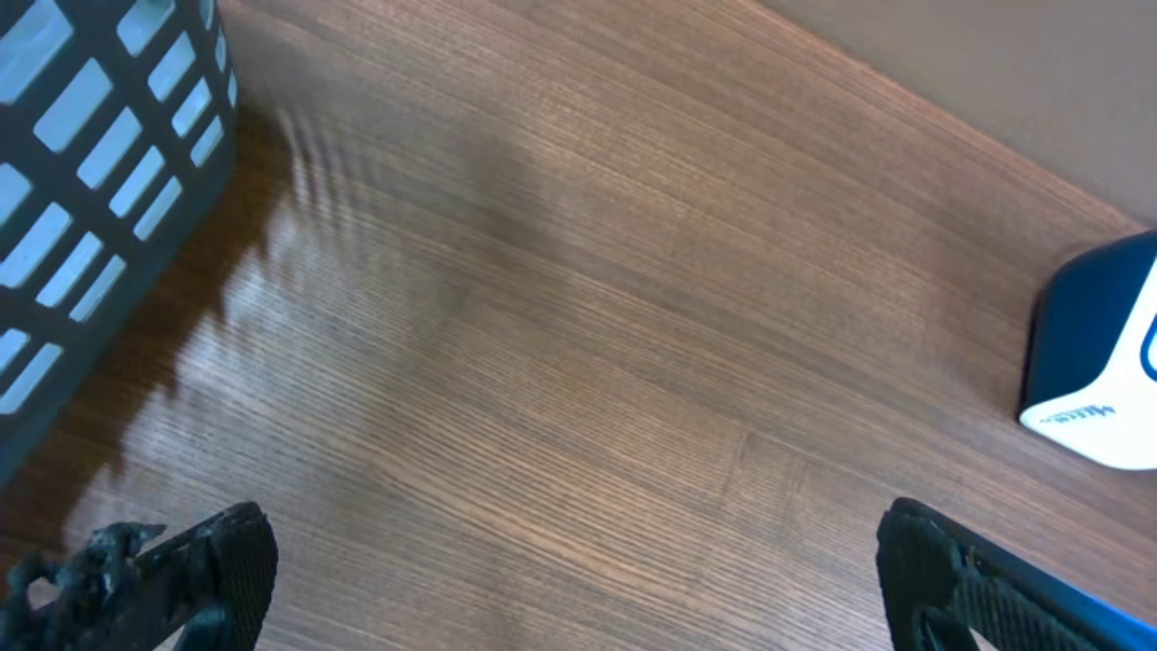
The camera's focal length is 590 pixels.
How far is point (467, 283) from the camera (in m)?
0.30
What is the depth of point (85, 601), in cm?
6.4
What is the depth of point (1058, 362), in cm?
33.7
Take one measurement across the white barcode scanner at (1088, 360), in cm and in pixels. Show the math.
Physical size ≈ 12.2 cm
Edges: (1088, 252), (1088, 456)
Size in the image = 456 - 252 = 204 px
